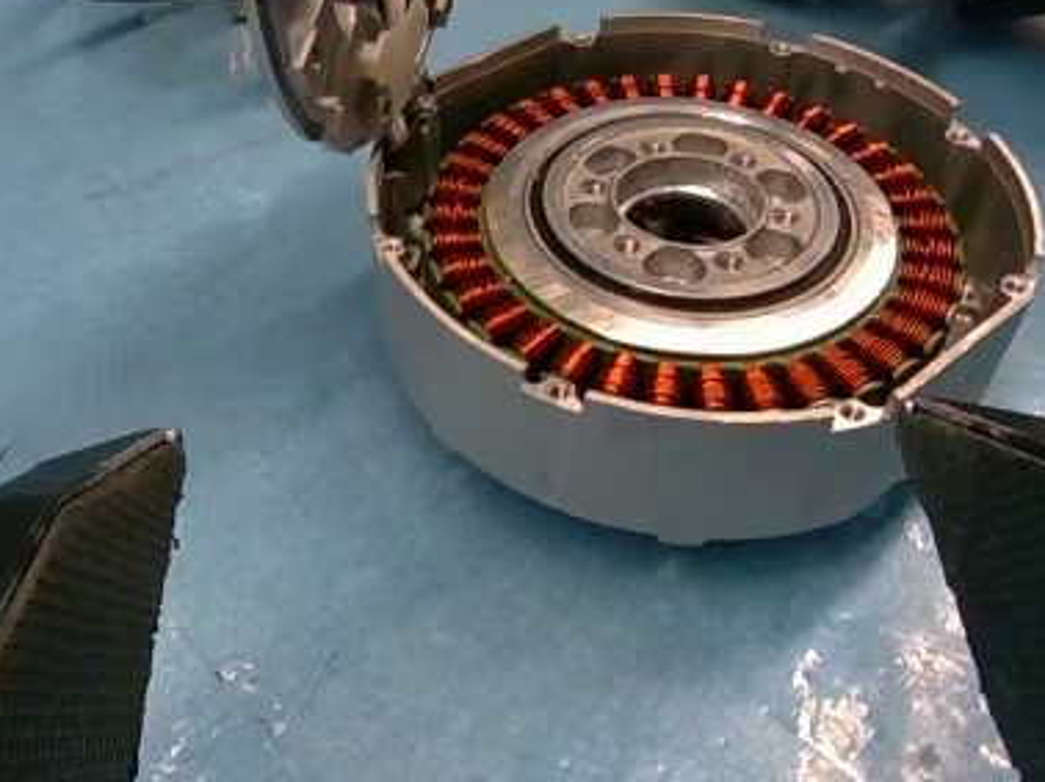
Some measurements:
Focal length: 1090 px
[request] Is the round silver metal motor housing narrow enough for the jaws at an opening of 0.13m? Yes or no?
[reply] Yes
[request] To sit in the horizontal centre of the image, should the round silver metal motor housing move right or left?
[reply] Left
